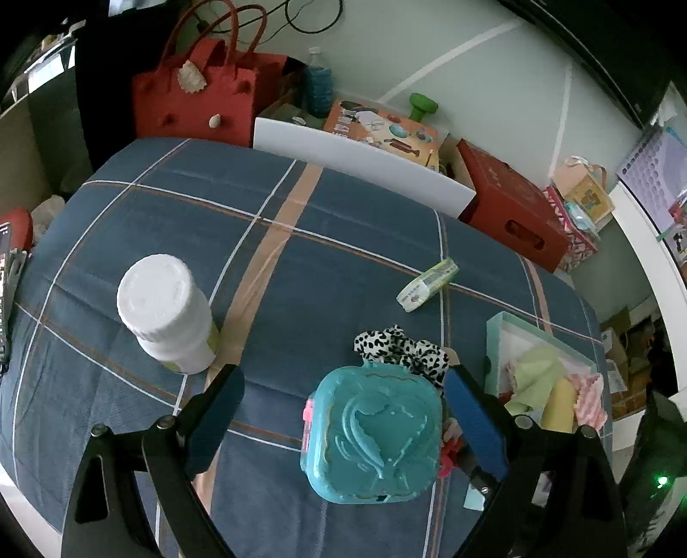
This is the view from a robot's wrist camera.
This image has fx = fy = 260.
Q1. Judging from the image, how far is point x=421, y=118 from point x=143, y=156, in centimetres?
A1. 62.0 centimetres

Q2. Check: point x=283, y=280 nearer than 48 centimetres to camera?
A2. yes

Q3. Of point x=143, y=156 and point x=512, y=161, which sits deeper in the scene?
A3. point x=512, y=161

